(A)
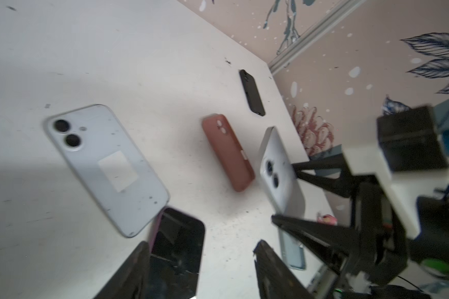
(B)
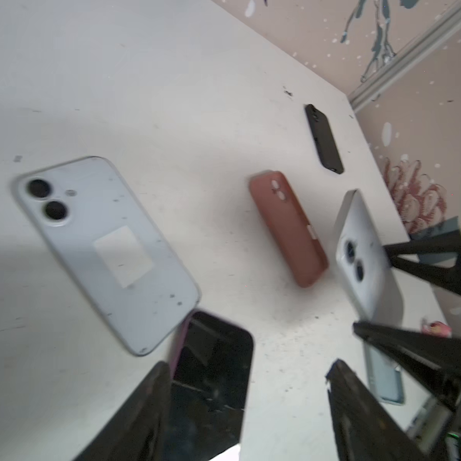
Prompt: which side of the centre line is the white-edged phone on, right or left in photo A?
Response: left

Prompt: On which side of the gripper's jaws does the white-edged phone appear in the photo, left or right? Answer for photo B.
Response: left

